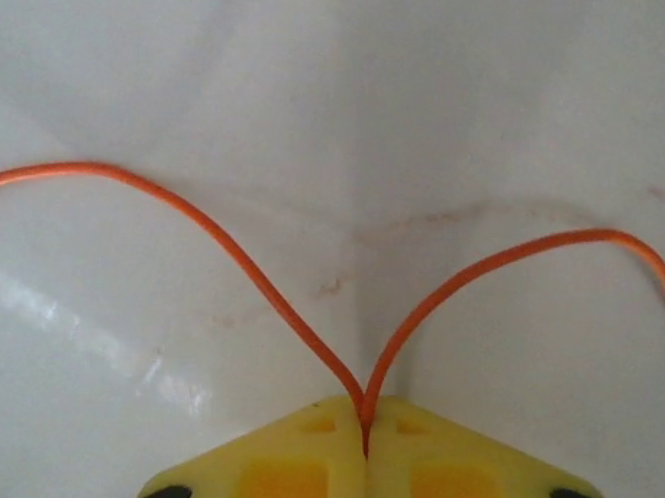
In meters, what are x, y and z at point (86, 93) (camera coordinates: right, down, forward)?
(-0.037, -0.023, 0.086)

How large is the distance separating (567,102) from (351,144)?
0.033m

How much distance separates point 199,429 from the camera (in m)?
0.101

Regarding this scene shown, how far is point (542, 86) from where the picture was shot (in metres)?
0.081

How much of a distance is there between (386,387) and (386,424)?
16 millimetres

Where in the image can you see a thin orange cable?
[60,168]

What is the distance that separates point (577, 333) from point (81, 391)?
0.084 m

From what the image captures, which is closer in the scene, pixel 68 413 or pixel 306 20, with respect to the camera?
pixel 306 20

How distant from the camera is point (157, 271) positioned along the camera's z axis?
9.3 centimetres

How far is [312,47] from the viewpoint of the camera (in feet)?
0.268

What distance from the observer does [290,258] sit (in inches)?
3.58

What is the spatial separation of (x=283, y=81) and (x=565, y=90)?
42 mm

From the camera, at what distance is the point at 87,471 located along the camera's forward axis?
0.342ft

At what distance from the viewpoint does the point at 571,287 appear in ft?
0.293

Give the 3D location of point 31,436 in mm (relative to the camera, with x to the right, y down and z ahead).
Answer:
(-53, 33, 103)

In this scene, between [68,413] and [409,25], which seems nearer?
[409,25]

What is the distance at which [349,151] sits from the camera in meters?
0.086
